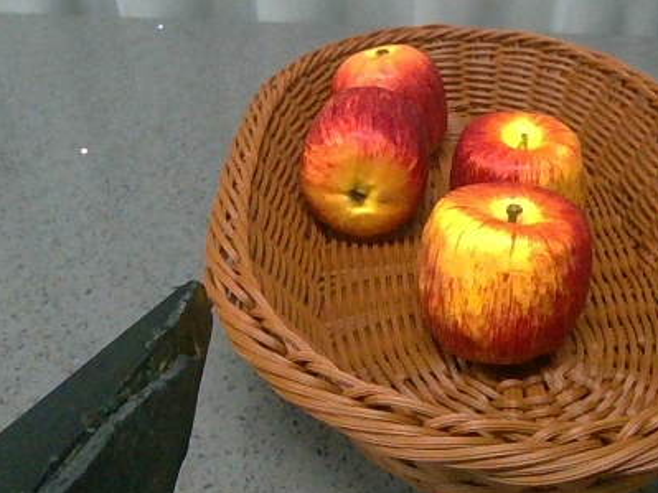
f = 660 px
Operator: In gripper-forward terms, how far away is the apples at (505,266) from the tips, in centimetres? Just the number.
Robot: 10.1
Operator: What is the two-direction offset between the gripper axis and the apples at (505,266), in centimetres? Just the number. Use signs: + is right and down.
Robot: 2.2, 7.9
